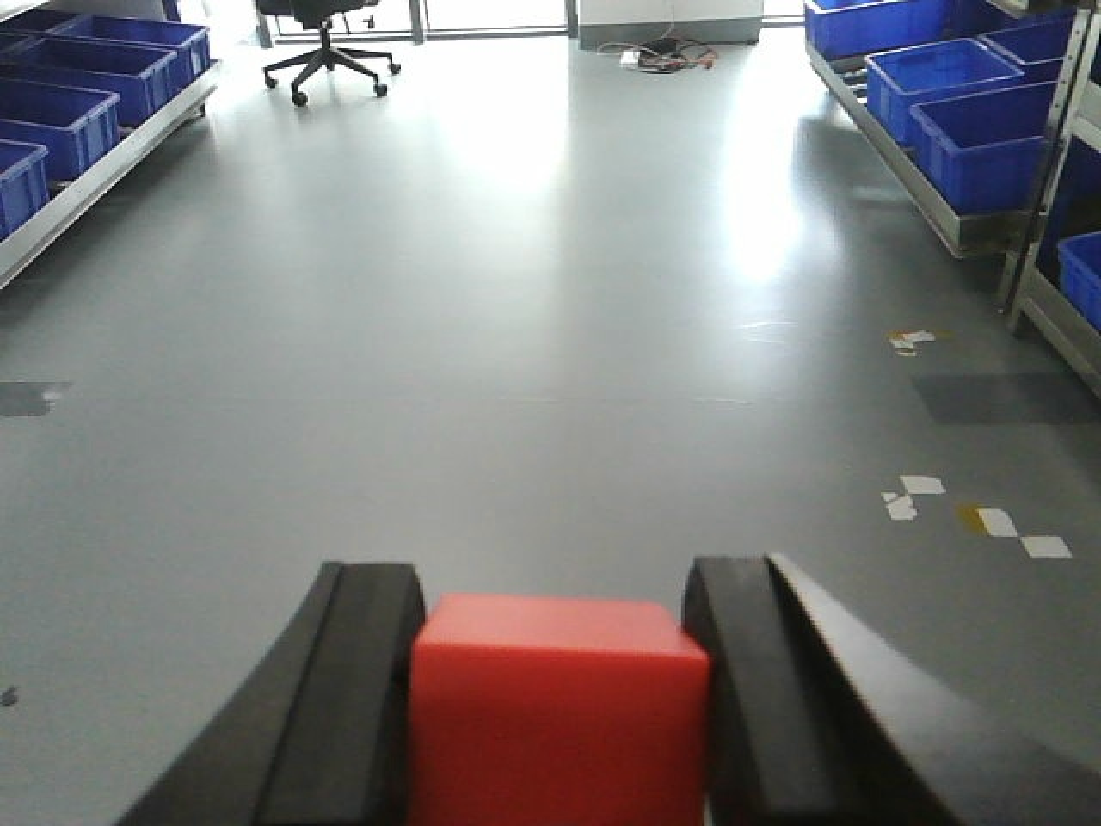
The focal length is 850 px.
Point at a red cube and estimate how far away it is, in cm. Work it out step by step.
Location: (559, 709)
Opposite edges: (410, 709), (704, 714)
Apparent size = √((704 - 410)² + (714 - 709)²) = 294 px
Real size ≈ 3.2 cm
Distance from the camera = focal length × real size / apparent size = 850 × 3.2 / 294 = 9.3 cm
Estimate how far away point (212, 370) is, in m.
1.983
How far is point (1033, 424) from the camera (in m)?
1.701
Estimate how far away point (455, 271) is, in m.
2.354
